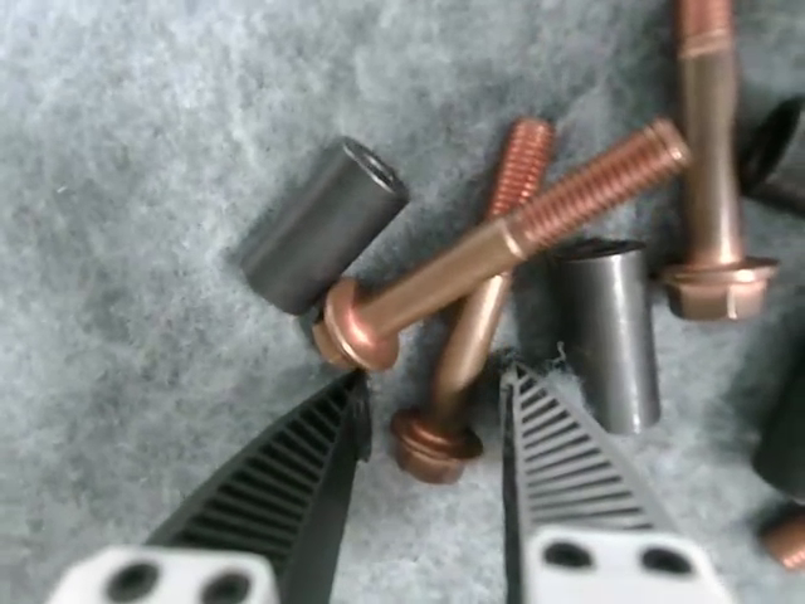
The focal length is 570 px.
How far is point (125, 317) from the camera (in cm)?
13.0
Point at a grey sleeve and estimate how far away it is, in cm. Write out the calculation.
Position in the image: (610, 332)
Endpoints: (593, 238), (621, 434)
Span in the image = sqrt((621 - 593)^2 + (434 - 238)^2) = 198 px
True span ≈ 3.6 cm
Distance = focal length * true span / span in the image = 570 * 3.6 / 198 = 10.4 cm
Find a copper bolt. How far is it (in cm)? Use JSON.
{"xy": [464, 346], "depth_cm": 11.0}
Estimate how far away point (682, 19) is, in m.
0.090
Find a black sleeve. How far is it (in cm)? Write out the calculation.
Position in the image: (325, 225)
Endpoints: (258, 293), (381, 158)
Span in the image = sqrt((381 - 258)^2 + (293 - 158)^2) = 183 px
True span ≈ 3.6 cm
Distance = focal length * true span / span in the image = 570 * 3.6 / 183 = 11.2 cm
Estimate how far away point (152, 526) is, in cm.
14.1
